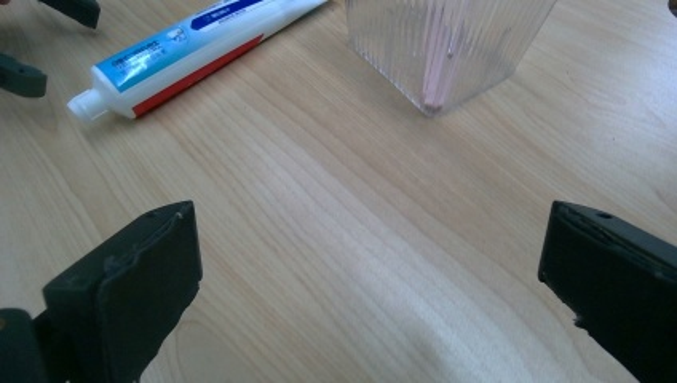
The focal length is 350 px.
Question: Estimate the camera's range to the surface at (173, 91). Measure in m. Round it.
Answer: It's roughly 0.24 meters from the lens.

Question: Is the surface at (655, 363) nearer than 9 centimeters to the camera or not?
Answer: Yes.

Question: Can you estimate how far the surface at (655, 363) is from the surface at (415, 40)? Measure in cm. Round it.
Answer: Roughly 17 centimeters in a straight line.

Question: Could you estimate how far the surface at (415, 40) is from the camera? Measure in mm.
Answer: The depth is 193 millimeters.

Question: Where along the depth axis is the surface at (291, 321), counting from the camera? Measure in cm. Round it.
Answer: Close to 17 centimeters.

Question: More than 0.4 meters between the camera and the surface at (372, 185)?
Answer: No.

